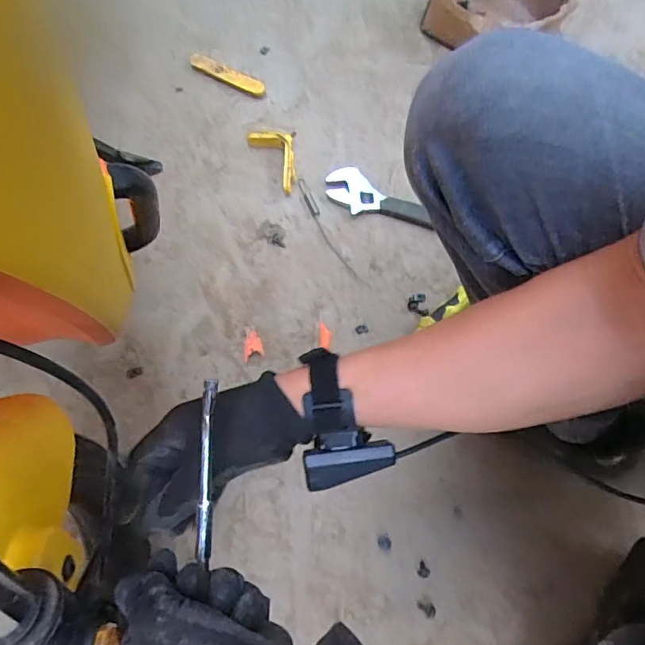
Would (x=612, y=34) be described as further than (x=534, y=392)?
Yes

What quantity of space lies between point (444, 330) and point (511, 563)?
1.323ft

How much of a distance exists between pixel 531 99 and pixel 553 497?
0.494 meters

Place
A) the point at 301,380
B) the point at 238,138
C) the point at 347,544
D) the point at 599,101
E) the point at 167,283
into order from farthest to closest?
1. the point at 238,138
2. the point at 167,283
3. the point at 347,544
4. the point at 301,380
5. the point at 599,101

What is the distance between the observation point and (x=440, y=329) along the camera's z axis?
0.339m

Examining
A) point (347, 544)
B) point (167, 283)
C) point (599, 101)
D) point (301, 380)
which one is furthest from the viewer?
point (167, 283)

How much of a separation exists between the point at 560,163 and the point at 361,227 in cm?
47.2

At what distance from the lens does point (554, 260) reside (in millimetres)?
334

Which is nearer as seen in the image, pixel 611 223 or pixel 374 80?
pixel 611 223

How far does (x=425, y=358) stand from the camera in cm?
33.2

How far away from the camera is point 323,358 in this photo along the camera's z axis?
1.204 feet

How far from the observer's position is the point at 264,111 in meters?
0.845

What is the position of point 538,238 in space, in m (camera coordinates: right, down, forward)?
(0.142, -0.055, 0.327)

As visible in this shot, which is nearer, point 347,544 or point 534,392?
point 534,392

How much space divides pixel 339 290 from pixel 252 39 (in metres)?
0.550

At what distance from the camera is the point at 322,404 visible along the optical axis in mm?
349

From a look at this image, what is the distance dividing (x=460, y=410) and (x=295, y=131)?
0.620 metres

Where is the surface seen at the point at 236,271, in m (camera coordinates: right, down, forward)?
(-0.127, -0.075, 0.733)

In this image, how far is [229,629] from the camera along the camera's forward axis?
249mm

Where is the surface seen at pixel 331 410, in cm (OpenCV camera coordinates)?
(0.7, 6.1, 34.8)

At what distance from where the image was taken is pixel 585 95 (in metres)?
0.287

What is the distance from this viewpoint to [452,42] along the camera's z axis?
0.885 m

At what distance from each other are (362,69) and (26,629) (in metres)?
0.904
